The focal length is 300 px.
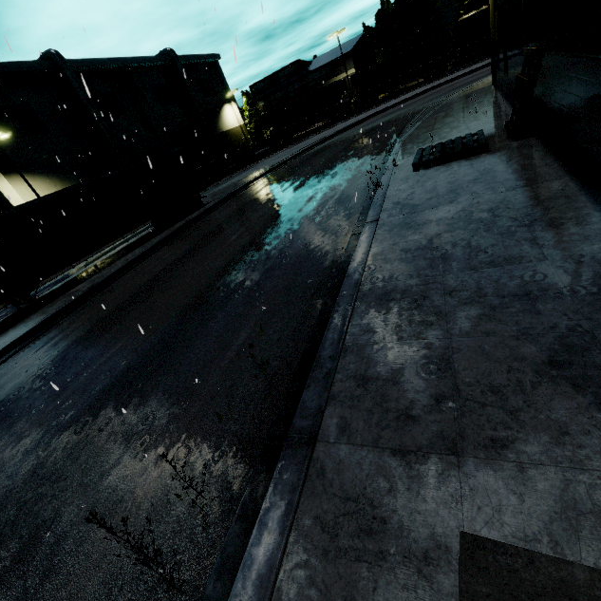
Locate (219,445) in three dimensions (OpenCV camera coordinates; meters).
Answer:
(-0.99, 1.78, 3.75)

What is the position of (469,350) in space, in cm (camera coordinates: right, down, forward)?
(179, 53, 323)

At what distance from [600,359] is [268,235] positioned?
29.1ft

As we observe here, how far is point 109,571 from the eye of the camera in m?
2.98

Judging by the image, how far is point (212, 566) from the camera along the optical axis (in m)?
2.69

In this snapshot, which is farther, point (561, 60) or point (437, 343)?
point (561, 60)

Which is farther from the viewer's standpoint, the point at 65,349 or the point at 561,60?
the point at 65,349

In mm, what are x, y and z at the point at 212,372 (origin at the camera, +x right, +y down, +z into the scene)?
(-1466, 1193, 5047)

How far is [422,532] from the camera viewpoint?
2.14 m

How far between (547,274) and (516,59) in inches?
462

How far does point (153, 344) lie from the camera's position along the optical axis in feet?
22.0

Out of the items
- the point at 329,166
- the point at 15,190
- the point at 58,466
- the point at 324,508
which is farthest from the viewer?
the point at 15,190

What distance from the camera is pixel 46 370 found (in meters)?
7.69

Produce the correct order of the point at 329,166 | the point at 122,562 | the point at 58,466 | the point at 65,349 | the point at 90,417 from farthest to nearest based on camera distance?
the point at 329,166 → the point at 65,349 → the point at 90,417 → the point at 58,466 → the point at 122,562

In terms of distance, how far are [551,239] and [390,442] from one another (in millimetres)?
3751

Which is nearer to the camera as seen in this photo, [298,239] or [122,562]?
[122,562]

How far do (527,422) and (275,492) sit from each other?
2193mm

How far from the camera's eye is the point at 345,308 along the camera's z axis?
466 cm

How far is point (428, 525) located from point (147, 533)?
2808 mm

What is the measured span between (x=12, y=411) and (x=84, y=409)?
8.04ft

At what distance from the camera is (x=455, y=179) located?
24.5 ft

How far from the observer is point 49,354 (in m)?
8.54

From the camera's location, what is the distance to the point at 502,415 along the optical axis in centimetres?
258
